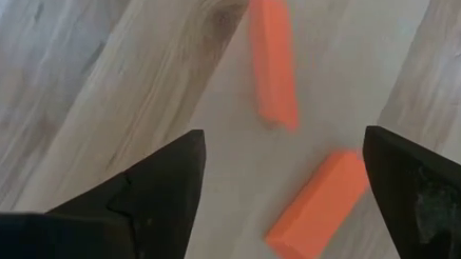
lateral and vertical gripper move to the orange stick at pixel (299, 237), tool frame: 0.008 m right and 0.062 m down.
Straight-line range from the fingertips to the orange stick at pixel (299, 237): 0.067 m.
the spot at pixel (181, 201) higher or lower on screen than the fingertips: Lower.
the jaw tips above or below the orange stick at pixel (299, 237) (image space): Above.
